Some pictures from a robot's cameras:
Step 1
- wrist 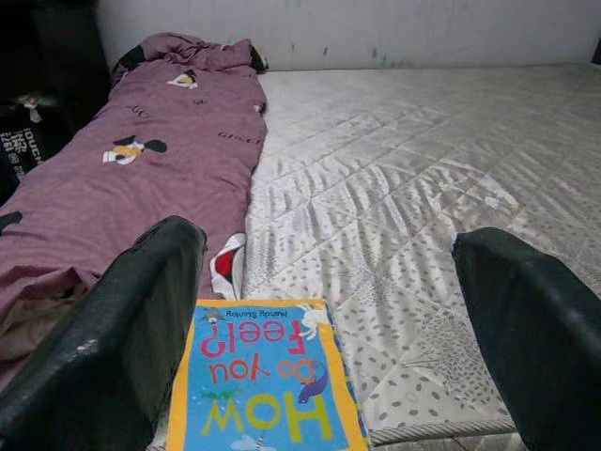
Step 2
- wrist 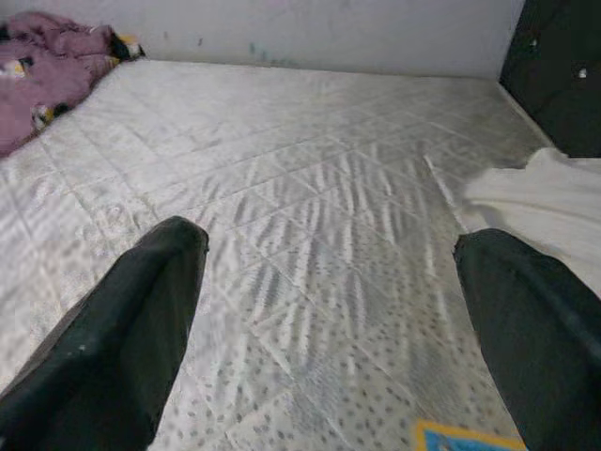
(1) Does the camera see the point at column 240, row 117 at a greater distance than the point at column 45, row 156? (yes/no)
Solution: yes
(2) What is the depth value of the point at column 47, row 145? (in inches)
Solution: 36.8
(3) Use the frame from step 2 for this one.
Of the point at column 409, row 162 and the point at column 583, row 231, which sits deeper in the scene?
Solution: point at column 409, row 162
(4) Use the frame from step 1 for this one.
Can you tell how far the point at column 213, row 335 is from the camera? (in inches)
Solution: 15.9
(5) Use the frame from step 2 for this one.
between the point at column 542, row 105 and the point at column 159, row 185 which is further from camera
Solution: point at column 542, row 105
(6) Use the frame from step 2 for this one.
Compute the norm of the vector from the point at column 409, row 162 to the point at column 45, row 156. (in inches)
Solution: 33.5
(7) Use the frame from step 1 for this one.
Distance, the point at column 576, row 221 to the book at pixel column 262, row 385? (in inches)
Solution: 22.6
